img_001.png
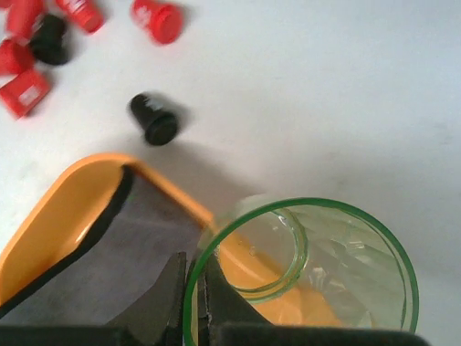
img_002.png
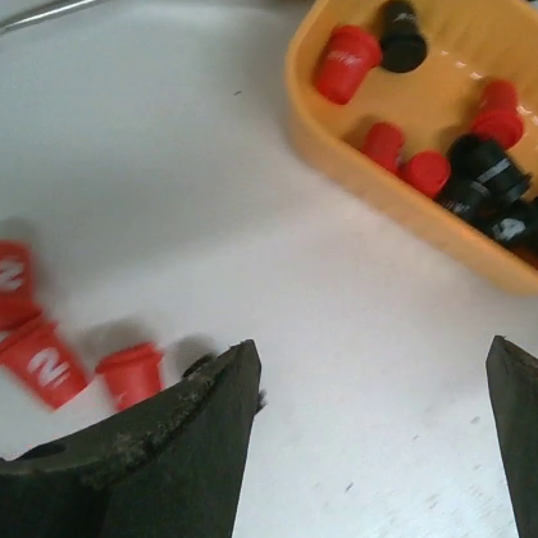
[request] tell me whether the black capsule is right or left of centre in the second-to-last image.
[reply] left
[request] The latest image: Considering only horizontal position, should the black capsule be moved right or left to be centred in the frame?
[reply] left
